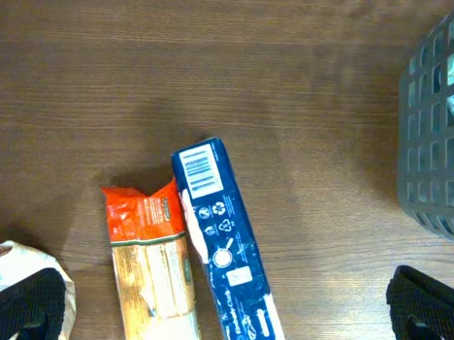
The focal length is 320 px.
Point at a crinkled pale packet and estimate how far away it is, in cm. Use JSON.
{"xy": [4, 275], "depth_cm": 31.0}
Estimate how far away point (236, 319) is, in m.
0.294
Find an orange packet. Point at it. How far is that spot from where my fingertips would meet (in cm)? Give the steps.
Where the fingertips would meet: at (233, 285), depth ≈ 9.5 cm
Orange packet: at (153, 261), depth ≈ 32.5 cm
Forward = object depth - fingertip depth = 32.5 - 9.5 = 23.0 cm
Right of the fingertips ≈ -8.5 cm
Down from the fingertips ≈ 5.6 cm
Straight-line distance = √(forward² + right² + down²) = √(23.0² + (-8.5)² + 5.6²) = 25.2 cm
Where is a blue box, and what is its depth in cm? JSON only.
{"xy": [220, 252], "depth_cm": 29.5}
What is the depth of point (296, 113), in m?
0.381
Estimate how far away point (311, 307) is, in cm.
7.8
